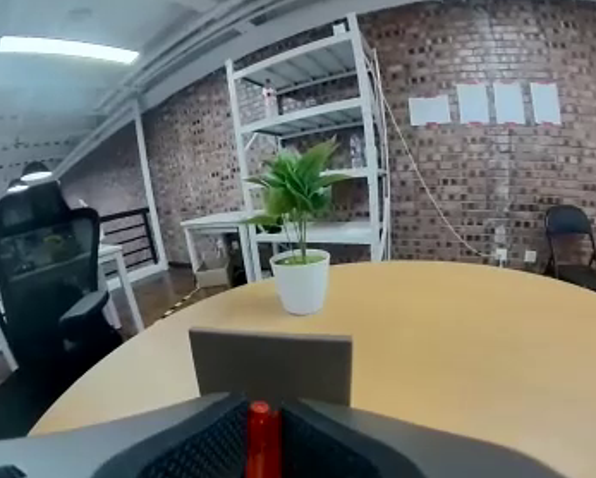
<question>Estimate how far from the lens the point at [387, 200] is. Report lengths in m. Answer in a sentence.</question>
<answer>Its depth is about 2.00 metres.</answer>
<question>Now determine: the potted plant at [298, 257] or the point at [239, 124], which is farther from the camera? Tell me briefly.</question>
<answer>Farther: the point at [239, 124]</answer>
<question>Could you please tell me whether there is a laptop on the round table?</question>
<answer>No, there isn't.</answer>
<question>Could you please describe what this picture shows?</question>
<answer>A gripper holds a red object near a grey rectangular object and a potted plant on a round wooden-toned table, with shelving and a brick wall behind.</answer>
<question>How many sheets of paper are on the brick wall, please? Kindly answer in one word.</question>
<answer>Four</answer>
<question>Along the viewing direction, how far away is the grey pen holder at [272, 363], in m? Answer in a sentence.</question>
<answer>The depth is 0.11 metres.</answer>
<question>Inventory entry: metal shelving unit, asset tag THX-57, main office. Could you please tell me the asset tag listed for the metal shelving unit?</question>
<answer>The asset tag is THX-57.</answer>
